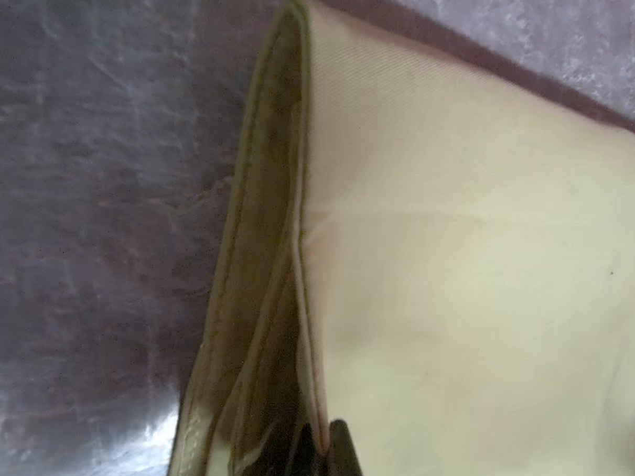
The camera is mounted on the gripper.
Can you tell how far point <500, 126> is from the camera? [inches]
About 4.9 inches
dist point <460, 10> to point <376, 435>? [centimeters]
About 14.4 centimeters
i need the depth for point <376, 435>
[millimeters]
About 123 millimeters
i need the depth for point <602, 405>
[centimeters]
About 17.7 centimeters
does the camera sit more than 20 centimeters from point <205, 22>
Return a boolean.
False
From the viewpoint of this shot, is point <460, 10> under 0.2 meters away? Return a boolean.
True
